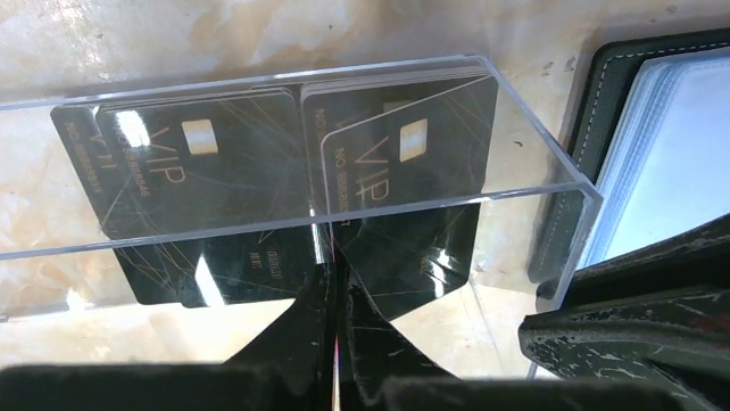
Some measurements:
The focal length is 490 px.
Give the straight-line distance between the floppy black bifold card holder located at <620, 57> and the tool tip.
10.3 centimeters
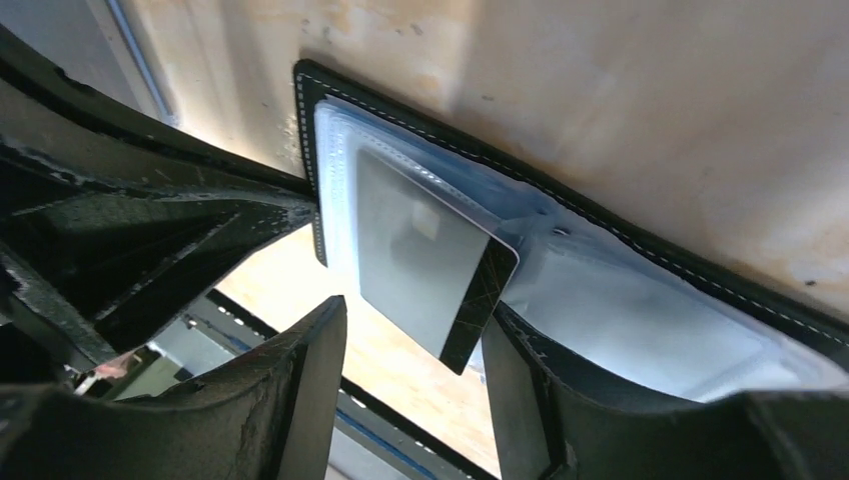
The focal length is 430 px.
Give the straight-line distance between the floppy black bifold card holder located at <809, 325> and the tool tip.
10.4 centimeters
